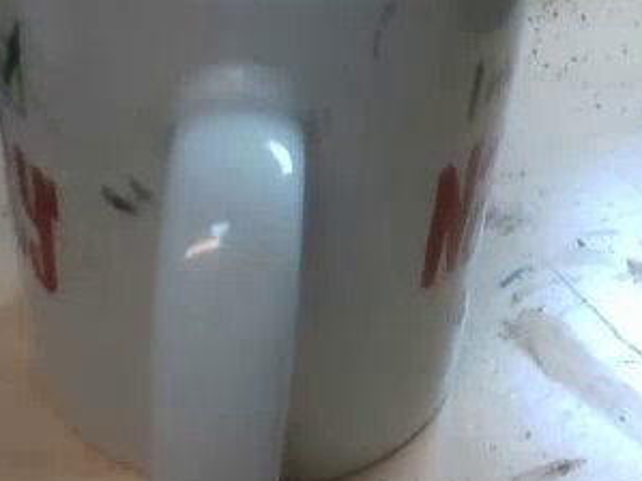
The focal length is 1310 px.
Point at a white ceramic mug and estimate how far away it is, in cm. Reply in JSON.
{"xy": [256, 22], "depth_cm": 16.4}
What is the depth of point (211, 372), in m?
0.151
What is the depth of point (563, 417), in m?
0.244
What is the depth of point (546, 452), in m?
0.238
